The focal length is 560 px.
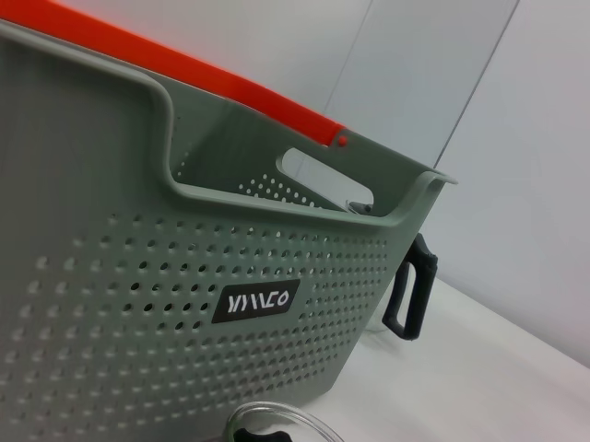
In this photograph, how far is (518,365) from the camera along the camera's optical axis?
2.357 ft

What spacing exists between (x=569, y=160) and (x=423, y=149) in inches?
8.50

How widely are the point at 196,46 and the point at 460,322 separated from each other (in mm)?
520

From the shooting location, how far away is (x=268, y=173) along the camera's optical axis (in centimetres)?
53.1

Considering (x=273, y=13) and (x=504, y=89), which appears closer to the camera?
(x=273, y=13)

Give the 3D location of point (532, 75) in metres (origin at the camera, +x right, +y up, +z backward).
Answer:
(0.384, 0.236, -0.895)

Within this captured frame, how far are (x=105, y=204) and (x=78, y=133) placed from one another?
0.106 ft

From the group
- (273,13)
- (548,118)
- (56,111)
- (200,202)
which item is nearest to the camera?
(56,111)

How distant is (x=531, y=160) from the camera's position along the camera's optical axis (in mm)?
896

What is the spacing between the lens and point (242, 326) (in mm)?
295

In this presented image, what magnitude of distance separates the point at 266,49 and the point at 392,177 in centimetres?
21.4

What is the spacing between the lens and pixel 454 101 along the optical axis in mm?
910

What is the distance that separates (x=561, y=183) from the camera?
2.860 feet

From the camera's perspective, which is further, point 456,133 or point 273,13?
point 456,133

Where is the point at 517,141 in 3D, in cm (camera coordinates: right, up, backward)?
(36.7, 13.5, -90.8)

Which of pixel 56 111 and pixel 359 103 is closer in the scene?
pixel 56 111

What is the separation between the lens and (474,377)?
62.0 centimetres

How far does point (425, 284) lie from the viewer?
563 mm

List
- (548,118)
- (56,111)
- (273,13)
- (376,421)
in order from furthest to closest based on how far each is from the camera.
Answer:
(548,118), (273,13), (376,421), (56,111)

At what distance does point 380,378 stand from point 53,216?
393 millimetres

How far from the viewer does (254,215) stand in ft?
0.84

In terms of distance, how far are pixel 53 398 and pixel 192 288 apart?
72 millimetres

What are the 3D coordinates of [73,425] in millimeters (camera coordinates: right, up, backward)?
(-94, -88, -248)
